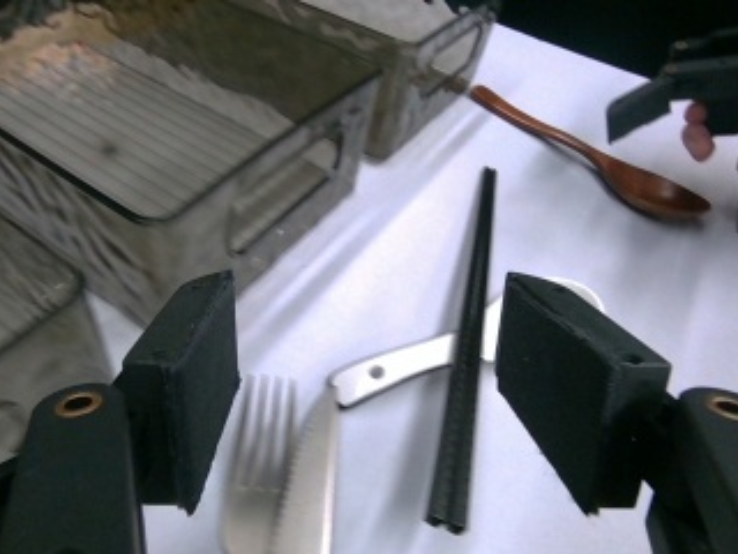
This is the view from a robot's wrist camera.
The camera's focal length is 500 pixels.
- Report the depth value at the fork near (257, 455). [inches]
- 7.4 in
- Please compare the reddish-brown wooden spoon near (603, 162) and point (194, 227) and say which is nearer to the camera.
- Point (194, 227)
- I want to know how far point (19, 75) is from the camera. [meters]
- 0.316 m
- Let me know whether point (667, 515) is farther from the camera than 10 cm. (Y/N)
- N
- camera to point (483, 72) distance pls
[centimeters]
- 43.0 cm
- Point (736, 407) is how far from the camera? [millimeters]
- 69 mm
